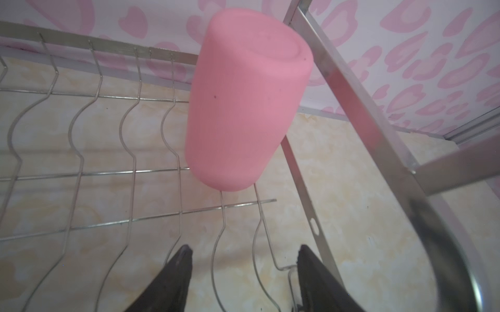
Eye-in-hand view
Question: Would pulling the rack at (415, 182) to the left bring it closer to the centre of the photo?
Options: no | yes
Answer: yes

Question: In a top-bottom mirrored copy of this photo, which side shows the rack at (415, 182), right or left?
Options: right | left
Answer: right

